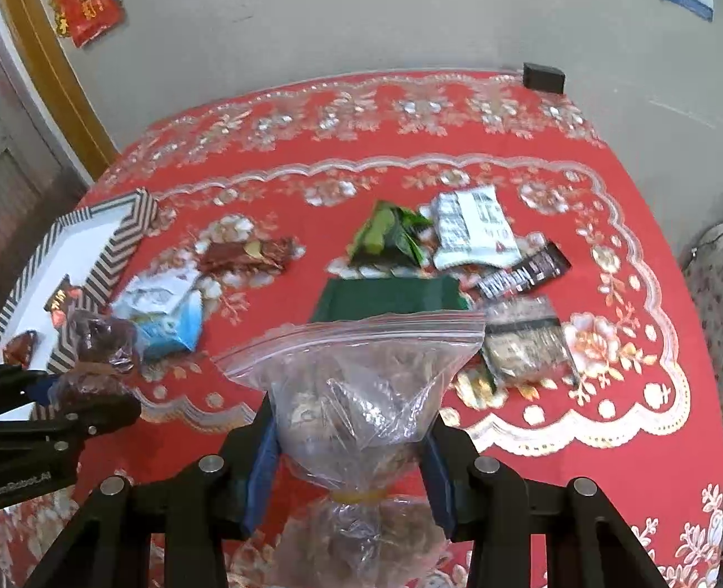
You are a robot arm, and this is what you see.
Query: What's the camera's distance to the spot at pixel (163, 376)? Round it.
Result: 22 cm
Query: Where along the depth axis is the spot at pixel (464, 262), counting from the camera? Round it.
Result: 23 cm
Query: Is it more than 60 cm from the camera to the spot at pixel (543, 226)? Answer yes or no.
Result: no
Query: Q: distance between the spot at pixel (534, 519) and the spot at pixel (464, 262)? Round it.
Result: 18 cm
